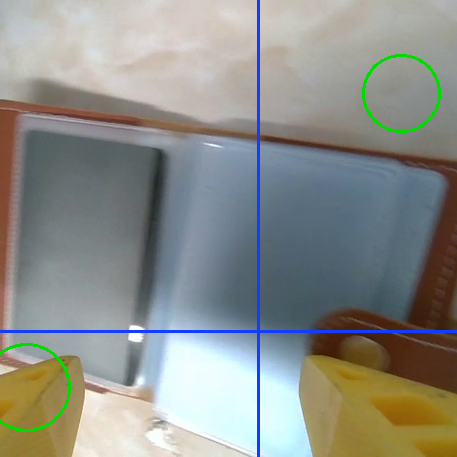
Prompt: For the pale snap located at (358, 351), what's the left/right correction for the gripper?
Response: Approximately 40 millimetres to the right.

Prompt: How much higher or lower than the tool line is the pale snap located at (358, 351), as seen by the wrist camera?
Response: You need 7 millimetres up.

